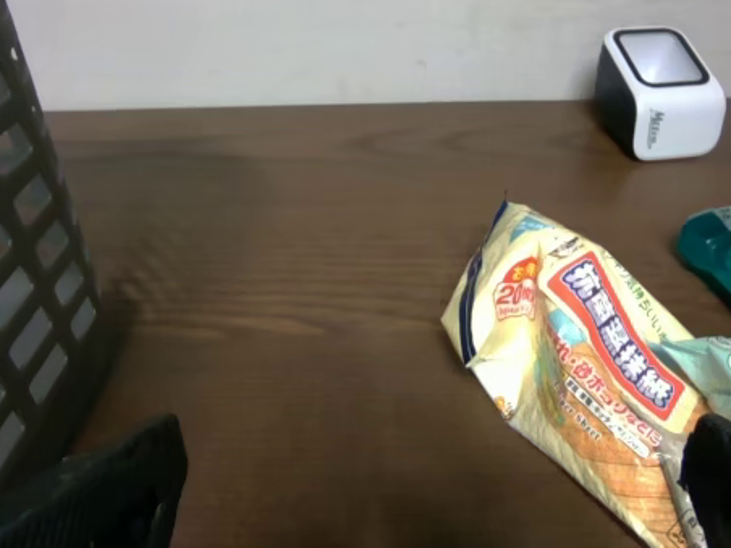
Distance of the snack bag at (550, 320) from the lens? 24.1 cm
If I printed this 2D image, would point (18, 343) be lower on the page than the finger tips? nope
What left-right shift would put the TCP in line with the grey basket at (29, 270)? 15.2 cm left
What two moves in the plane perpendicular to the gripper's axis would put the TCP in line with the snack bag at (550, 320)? 5.6 cm right / 5.9 cm down
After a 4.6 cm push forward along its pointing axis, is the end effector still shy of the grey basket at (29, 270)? yep
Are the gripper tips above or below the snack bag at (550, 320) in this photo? below
